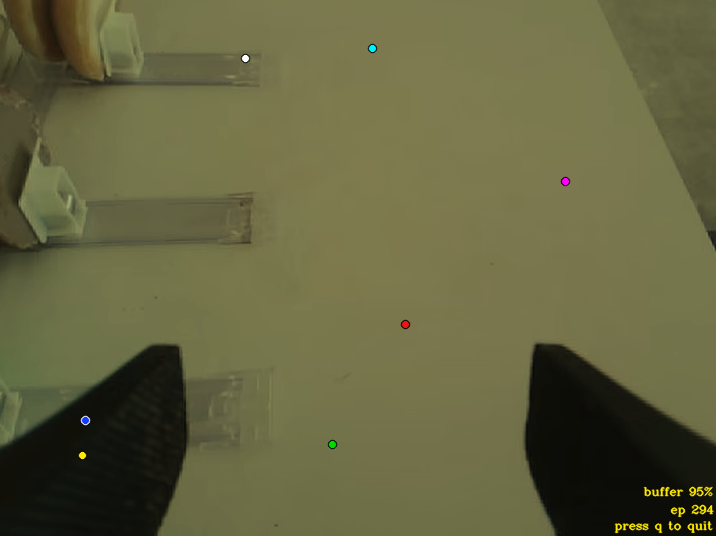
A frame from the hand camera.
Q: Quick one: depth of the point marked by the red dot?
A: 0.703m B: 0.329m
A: B
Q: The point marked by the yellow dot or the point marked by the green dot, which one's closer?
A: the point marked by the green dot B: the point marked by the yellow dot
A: B
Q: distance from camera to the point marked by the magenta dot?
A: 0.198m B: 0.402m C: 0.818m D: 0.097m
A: B
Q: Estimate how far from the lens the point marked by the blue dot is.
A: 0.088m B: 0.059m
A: A
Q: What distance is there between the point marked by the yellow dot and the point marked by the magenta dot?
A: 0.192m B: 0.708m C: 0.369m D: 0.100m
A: C
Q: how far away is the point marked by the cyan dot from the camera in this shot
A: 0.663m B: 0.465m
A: B
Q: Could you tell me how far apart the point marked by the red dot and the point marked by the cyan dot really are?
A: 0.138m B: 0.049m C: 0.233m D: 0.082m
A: C
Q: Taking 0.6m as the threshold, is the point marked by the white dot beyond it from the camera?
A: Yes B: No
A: B
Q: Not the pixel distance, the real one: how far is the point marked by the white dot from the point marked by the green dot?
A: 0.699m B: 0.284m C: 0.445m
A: B
